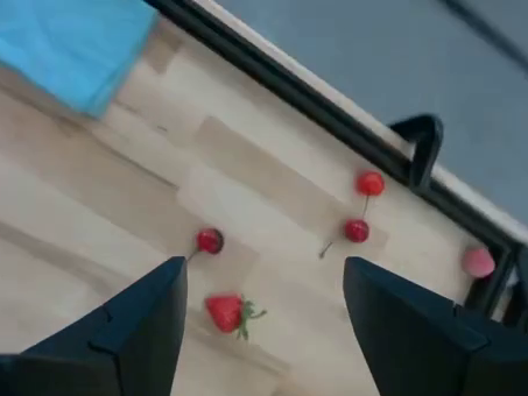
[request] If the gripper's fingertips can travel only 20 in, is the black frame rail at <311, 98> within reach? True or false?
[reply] true
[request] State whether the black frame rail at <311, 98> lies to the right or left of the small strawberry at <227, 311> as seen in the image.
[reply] right
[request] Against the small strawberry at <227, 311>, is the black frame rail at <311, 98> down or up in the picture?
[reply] up
